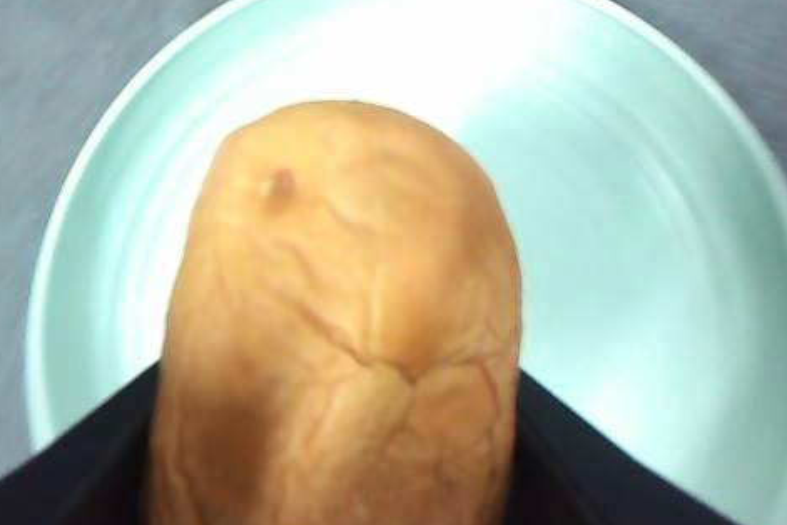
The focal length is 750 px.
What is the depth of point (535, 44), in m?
0.21
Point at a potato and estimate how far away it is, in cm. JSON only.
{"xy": [333, 437], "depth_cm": 7.6}
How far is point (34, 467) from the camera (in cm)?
7.5
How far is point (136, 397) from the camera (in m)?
0.09
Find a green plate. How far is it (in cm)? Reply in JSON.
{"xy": [679, 321], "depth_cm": 20.4}
